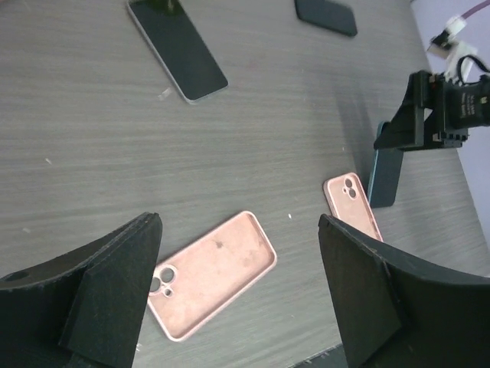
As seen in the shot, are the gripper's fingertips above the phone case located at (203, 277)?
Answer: Yes.
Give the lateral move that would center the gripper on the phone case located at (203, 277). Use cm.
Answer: For the phone case located at (203, 277): 4.6 centimeters left.
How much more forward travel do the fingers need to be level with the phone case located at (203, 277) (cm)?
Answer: 6.2 centimeters more.
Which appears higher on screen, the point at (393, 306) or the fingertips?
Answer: The fingertips are higher in the image.
